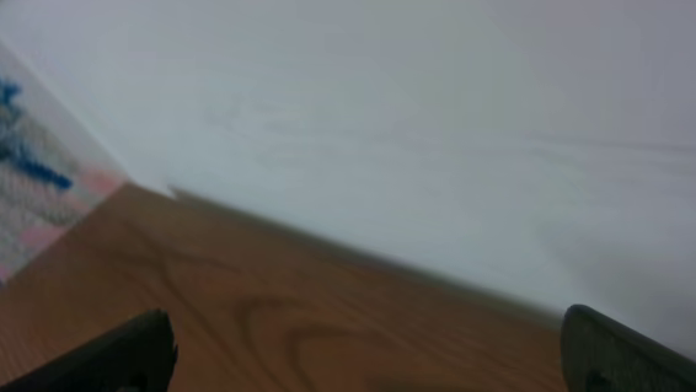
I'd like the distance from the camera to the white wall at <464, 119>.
The estimated depth of the white wall at <464, 119> from the camera is 24.7 centimetres.
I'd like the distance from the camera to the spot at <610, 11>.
The estimated depth of the spot at <610, 11> from the camera is 15.8 centimetres.
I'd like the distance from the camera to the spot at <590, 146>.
The estimated depth of the spot at <590, 146> from the camera is 20.7 centimetres.
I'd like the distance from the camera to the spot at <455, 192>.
The estimated depth of the spot at <455, 192> from the camera is 29.9 centimetres.
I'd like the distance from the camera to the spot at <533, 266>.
The estimated depth of the spot at <533, 266> from the camera is 30.8 centimetres.
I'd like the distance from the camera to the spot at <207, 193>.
The estimated depth of the spot at <207, 193> from the camera is 66.1 centimetres.
